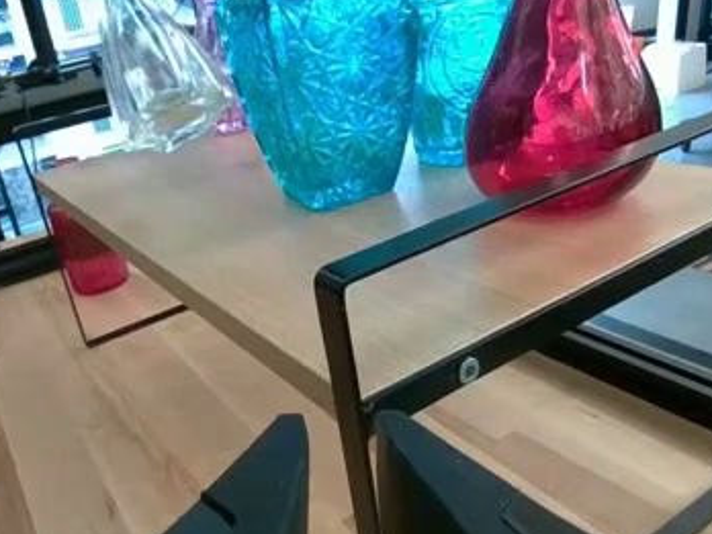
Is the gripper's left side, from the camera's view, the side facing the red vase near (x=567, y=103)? No.
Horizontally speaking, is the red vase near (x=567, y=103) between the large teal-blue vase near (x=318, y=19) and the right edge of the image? Yes.
